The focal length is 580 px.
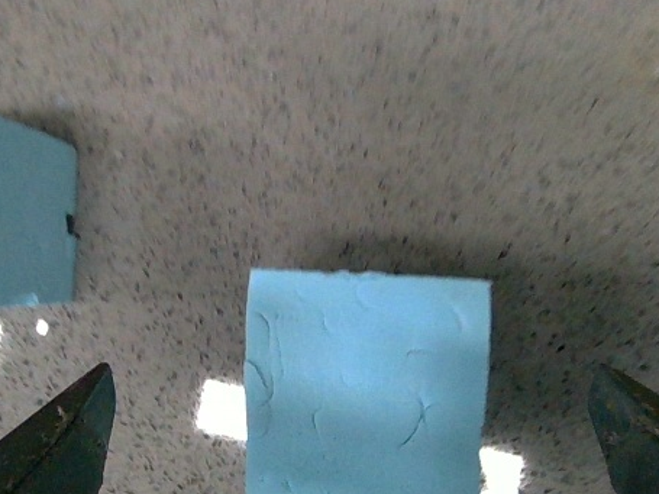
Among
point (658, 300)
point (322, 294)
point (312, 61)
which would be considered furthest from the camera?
point (312, 61)

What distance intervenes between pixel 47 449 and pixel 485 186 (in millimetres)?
157

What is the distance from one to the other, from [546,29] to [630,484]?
0.510 feet

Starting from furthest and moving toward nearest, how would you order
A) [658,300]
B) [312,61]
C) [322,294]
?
[312,61] > [658,300] > [322,294]

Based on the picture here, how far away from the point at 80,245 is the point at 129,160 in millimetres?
38

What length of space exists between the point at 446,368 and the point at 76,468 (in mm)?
84

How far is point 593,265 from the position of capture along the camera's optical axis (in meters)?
0.189

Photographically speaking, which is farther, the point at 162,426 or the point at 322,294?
the point at 162,426

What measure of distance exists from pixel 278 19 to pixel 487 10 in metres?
0.073

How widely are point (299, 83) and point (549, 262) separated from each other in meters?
0.105

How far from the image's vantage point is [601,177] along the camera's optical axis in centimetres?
19.1

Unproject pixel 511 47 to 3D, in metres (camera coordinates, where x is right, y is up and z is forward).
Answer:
(0.061, 0.068, 0.199)

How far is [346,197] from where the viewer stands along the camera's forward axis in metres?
0.201

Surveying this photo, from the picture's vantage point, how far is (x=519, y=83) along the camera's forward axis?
0.647ft

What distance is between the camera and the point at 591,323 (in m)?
0.188

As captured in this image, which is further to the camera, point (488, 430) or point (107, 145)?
point (107, 145)

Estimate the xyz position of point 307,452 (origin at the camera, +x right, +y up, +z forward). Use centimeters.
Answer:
(-0.5, -5.0, 13.9)

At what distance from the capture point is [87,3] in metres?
0.222

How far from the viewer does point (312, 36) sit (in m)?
0.208

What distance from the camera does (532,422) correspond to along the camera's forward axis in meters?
0.188

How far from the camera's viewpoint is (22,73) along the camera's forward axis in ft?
0.734

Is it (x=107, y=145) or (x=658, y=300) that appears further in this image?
(x=107, y=145)

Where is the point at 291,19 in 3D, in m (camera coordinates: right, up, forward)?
(-0.014, 0.083, 0.210)
